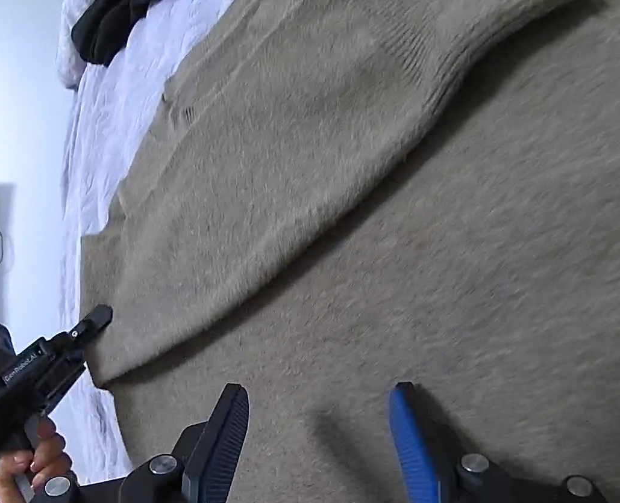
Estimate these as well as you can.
The z-distance from the camera to the surface at (92, 146) is 17.8 inches.
The z-distance from the camera to the surface at (617, 299) is 2.6 inches.
The z-distance from the camera to the surface at (174, 308) is 8.6 inches.
The z-distance from the camera to the surface at (416, 413) is 3.5 inches.
The z-distance from the camera to the surface at (92, 23) is 19.5 inches.
